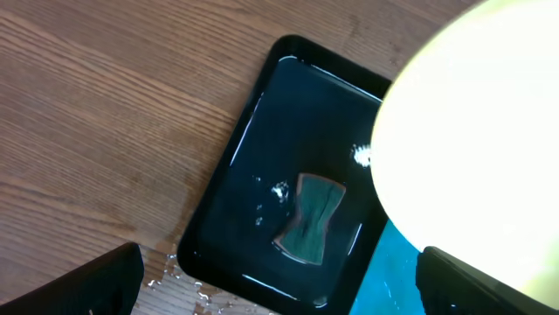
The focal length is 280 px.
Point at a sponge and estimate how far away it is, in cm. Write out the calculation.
Pixel: (307, 229)
Edges: (295, 259), (322, 176)
Size in pixels = √((322 − 295)² + (259 − 176)²) = 87 px
Physical size ≈ 9.2 cm
Depth = focal length × physical size ÷ size in pixels = 280 × 9.2 ÷ 87 = 29.6 cm
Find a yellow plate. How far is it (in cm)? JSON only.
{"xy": [480, 131], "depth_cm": 17.5}
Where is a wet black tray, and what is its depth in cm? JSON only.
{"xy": [253, 149], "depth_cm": 32.4}
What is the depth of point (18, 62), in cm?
31.1
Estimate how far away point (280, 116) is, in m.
0.328
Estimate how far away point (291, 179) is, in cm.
32.6
